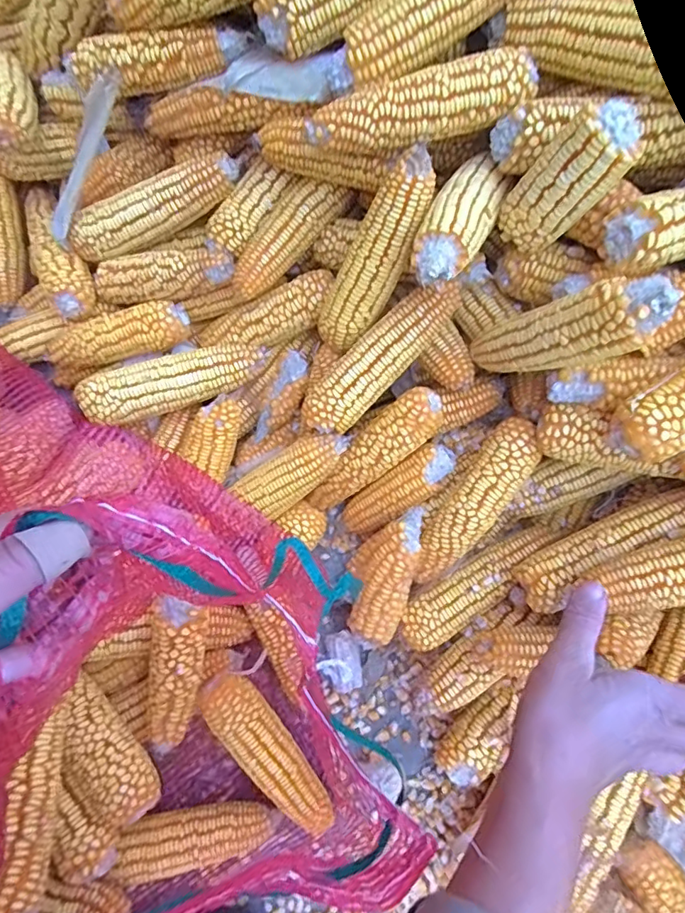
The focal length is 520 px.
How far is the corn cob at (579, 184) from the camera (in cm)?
35.6
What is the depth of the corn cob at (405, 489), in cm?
51.0
